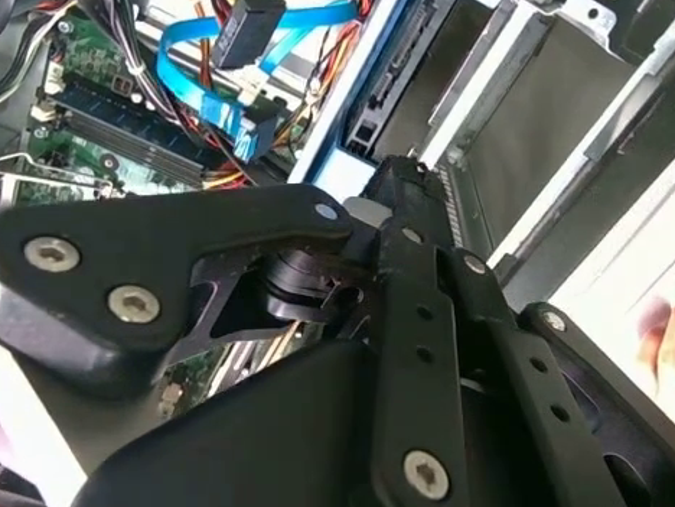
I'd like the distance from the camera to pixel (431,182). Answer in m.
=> 0.155 m
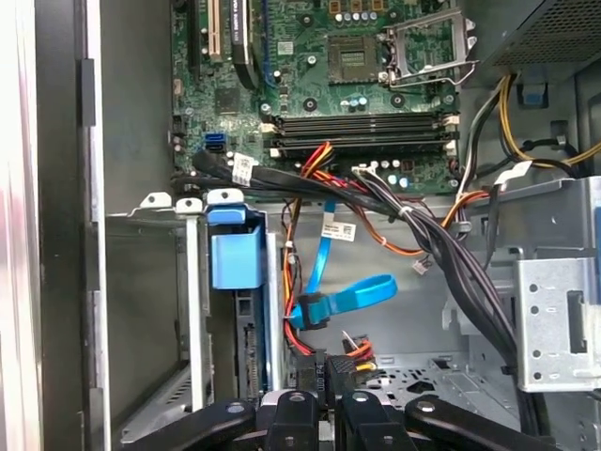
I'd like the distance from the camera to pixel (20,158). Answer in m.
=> 0.350 m
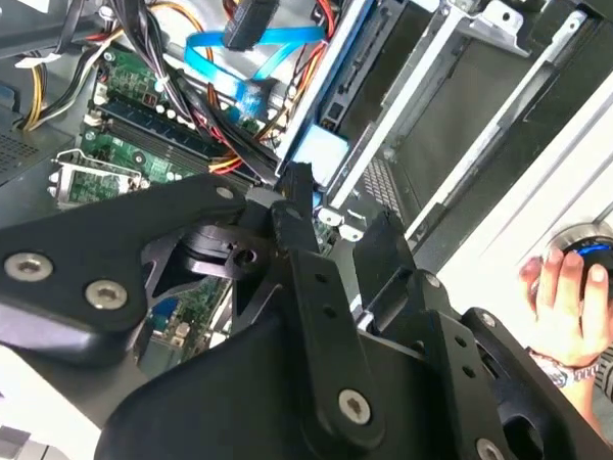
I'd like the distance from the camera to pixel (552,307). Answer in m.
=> 0.388 m
